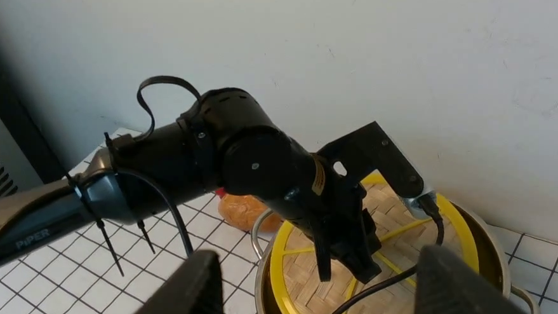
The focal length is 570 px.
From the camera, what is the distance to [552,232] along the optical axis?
699 mm

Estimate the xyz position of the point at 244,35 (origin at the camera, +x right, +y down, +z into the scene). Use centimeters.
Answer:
(-4.5, -16.0, 75.9)

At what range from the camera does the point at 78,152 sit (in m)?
1.282

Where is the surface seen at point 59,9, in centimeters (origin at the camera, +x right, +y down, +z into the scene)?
(-35.8, -24.0, 94.9)

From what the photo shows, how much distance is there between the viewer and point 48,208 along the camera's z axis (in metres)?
0.417

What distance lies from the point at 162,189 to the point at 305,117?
40.8 centimetres

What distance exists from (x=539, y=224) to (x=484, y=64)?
0.763 ft

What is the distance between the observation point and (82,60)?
1.019 m

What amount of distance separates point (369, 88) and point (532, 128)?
193mm

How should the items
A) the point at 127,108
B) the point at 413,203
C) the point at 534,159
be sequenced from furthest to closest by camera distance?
the point at 127,108
the point at 534,159
the point at 413,203

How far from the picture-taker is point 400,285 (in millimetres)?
597

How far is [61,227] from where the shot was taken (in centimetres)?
42.1

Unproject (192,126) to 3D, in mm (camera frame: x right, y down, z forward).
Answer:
(-65, -23, 435)

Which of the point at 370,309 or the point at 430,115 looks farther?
the point at 430,115

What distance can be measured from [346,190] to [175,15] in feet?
1.356

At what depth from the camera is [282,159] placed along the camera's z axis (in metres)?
0.451

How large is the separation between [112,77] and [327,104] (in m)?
0.433

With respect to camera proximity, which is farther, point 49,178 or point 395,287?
point 49,178

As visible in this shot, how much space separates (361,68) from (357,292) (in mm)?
262

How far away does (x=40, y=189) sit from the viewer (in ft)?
1.425

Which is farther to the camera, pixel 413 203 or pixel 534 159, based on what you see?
pixel 534 159

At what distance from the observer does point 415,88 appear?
0.665 m

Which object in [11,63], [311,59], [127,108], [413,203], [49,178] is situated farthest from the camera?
[49,178]
